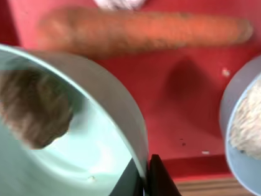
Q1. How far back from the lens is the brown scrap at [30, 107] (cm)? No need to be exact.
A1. 11 cm.

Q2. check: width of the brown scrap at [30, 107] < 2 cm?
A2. No.

